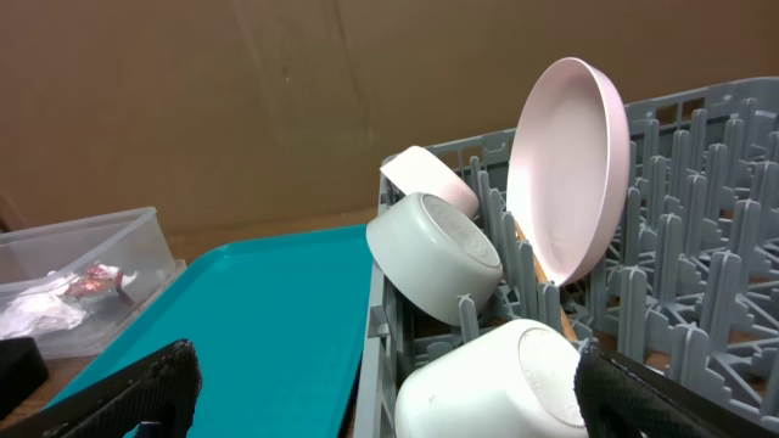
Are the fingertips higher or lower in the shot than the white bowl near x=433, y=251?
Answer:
Lower
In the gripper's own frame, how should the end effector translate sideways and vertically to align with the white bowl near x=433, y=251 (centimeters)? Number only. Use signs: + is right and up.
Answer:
(3.2, -6.3)
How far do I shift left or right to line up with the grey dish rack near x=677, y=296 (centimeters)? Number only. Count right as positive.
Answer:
23.1
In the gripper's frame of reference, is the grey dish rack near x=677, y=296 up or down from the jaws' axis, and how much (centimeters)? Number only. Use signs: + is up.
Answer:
-11.5
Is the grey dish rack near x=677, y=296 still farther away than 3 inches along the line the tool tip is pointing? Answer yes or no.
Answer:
Yes
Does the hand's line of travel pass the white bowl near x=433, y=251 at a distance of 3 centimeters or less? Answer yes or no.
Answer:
No
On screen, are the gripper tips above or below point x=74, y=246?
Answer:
Below
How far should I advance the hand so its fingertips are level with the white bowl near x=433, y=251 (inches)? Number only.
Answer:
6.5
